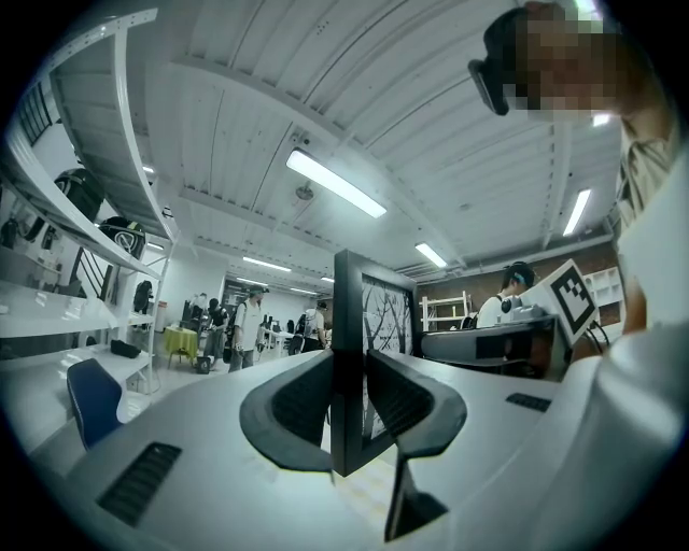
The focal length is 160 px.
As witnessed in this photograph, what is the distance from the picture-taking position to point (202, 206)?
1.991m

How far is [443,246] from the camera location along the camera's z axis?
291.1 centimetres

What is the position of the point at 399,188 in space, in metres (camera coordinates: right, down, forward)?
(0.611, -1.006, 1.750)

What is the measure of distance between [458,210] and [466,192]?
384mm

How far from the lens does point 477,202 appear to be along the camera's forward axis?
1877 millimetres

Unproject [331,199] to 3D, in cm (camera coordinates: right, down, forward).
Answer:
(-25.1, -108.1, 223.9)

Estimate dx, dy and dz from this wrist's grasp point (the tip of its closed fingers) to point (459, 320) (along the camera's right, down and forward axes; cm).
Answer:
(262.2, 105.5, 323.8)

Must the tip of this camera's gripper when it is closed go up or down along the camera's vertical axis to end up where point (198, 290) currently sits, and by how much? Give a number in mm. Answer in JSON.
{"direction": "down", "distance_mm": 462}

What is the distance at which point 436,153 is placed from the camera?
4.480ft

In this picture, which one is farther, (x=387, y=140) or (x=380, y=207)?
(x=380, y=207)

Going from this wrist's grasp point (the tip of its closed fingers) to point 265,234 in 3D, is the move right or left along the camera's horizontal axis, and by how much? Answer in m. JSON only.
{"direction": "left", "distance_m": 1.798}

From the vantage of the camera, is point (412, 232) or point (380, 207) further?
point (412, 232)

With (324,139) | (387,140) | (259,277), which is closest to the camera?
(324,139)

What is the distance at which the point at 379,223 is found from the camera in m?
2.687

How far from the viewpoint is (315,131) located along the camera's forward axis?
1.100 metres

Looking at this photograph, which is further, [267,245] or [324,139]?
[267,245]

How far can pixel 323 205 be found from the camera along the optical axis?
2.362 meters

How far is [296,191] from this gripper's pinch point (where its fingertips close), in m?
1.835

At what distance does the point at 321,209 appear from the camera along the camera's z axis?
2461 mm

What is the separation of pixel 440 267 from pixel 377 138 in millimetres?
3563

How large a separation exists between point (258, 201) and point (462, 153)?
2820mm

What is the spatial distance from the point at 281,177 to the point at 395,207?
1.645m

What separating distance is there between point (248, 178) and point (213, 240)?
286.9 centimetres

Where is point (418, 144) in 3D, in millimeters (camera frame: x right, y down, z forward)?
(712, -1315, 1322)

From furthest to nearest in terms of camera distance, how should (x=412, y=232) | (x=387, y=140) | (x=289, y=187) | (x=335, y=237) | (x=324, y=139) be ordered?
(x=335, y=237)
(x=412, y=232)
(x=289, y=187)
(x=387, y=140)
(x=324, y=139)

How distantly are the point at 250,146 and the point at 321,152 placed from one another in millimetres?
823

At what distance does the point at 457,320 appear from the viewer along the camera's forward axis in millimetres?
3433
